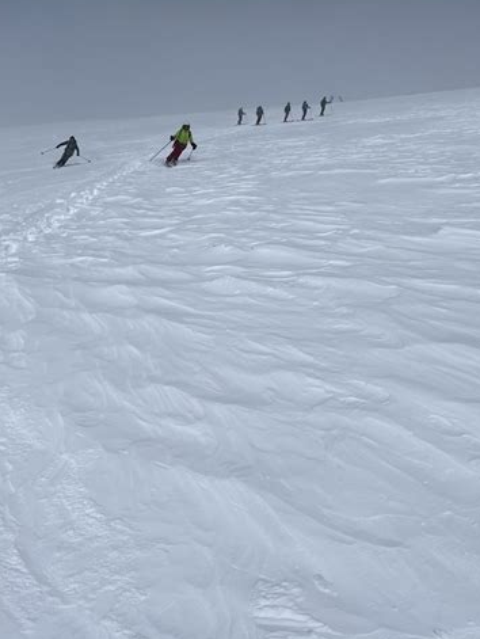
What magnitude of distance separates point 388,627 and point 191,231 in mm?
5654

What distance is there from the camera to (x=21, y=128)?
1719 inches

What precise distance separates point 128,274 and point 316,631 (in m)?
4.00

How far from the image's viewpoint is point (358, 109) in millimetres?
34765

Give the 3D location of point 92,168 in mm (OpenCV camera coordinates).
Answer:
(-4371, -4471, 14973)

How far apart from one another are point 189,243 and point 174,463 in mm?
4059

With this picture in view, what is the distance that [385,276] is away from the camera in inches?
182

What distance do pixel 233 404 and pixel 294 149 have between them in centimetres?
1361

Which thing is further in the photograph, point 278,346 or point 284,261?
point 284,261

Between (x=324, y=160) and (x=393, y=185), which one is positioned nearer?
(x=393, y=185)

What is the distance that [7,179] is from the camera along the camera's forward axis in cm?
1405

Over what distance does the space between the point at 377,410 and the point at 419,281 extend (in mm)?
1932

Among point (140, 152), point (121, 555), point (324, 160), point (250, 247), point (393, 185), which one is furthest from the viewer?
point (140, 152)

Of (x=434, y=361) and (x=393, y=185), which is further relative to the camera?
(x=393, y=185)

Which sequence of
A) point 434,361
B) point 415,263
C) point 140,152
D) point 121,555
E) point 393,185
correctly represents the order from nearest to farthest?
point 121,555 → point 434,361 → point 415,263 → point 393,185 → point 140,152

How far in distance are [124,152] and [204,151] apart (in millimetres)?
3037

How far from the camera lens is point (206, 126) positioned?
31150 mm

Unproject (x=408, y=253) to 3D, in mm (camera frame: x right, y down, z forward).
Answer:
(1716, -677, 5165)

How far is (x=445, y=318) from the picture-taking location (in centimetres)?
376

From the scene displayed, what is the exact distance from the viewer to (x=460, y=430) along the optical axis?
268cm

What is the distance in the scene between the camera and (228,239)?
6226 mm

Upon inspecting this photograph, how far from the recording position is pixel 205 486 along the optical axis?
2446mm

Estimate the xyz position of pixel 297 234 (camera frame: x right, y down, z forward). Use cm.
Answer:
(70, -104, 619)
